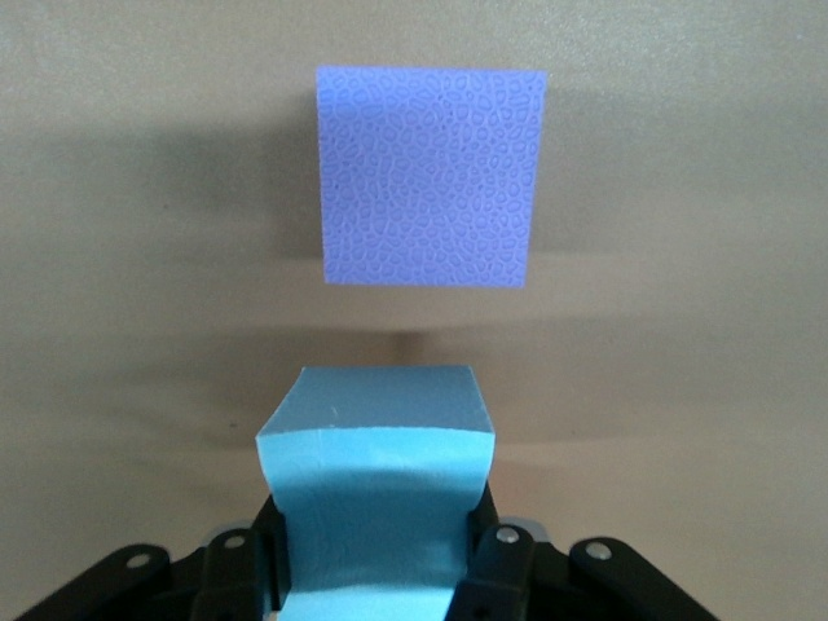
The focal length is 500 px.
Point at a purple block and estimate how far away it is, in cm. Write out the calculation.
Position in the image: (430, 149)
Edge pixels: (427, 285), (431, 69)
Apparent size = sqrt((431 - 427)^2 + (285 - 69)^2) = 216 px
Physical size: about 5.9 cm
Depth = focal length * physical size / apparent size = 500 * 5.9 / 216 = 13.7 cm
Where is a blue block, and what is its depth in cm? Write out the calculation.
Position in the image: (375, 456)
Edge pixels: (274, 495), (482, 493)
Apparent size = sqrt((482 - 274)^2 + (495 - 493)^2) = 208 px
Physical size: about 5.2 cm
Depth = focal length * physical size / apparent size = 500 * 5.2 / 208 = 12.5 cm
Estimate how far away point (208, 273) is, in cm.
21.5
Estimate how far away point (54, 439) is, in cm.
25.0
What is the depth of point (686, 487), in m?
0.256
